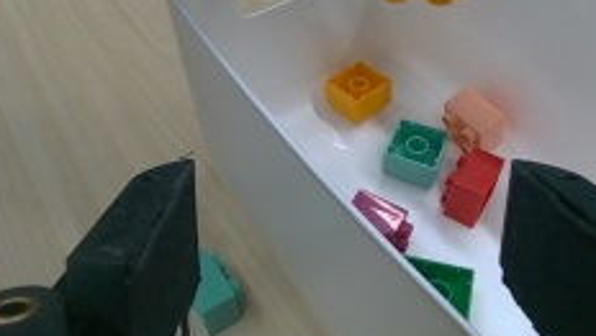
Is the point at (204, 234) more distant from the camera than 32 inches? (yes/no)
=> No.
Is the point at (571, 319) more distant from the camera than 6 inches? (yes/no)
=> No.
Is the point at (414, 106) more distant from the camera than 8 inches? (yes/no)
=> Yes.
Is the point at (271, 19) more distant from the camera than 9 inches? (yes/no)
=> Yes.
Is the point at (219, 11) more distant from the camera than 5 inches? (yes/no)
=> Yes.
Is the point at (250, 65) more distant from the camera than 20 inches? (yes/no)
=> No.
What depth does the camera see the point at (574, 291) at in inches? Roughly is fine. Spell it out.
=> Three inches.
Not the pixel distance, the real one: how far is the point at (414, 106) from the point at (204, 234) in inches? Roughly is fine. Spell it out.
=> Six inches.
